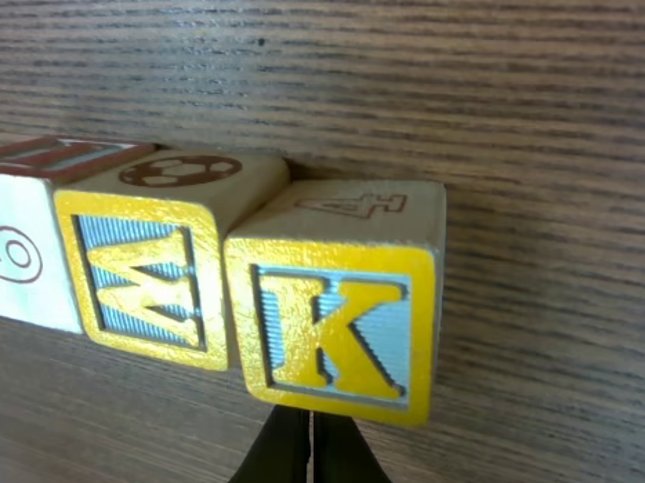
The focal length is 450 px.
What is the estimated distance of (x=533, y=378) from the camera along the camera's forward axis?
91 millimetres

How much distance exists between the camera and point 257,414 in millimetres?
119

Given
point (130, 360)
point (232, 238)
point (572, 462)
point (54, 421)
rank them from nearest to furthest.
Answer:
point (232, 238) < point (572, 462) < point (130, 360) < point (54, 421)

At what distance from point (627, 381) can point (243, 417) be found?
8.9cm

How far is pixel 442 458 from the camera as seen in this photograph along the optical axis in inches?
4.20

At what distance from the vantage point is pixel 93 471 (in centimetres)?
15.4

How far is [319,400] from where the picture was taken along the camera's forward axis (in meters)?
0.069

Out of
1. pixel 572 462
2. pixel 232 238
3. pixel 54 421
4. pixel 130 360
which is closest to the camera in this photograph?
pixel 232 238

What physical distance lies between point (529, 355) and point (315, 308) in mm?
52

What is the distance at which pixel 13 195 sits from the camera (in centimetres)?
7.2

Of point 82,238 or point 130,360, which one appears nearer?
point 82,238

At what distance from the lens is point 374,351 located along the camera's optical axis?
2.46 inches

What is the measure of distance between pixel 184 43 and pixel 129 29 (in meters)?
0.013

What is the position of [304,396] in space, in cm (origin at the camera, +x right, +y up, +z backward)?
(-0.3, -2.4, -6.9)

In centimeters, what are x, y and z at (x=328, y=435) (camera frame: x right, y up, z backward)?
(0.1, -3.0, -7.0)

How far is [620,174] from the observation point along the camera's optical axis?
0.073 metres

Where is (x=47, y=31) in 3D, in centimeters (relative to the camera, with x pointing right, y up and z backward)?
(-5.8, 4.5, -9.3)

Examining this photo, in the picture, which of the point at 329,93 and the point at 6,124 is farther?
the point at 6,124

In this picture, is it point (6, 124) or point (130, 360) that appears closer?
point (6, 124)

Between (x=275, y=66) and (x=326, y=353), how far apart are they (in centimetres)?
5.2

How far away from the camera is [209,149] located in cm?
9.3

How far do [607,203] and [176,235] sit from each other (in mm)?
70

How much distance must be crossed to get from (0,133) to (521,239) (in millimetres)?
121
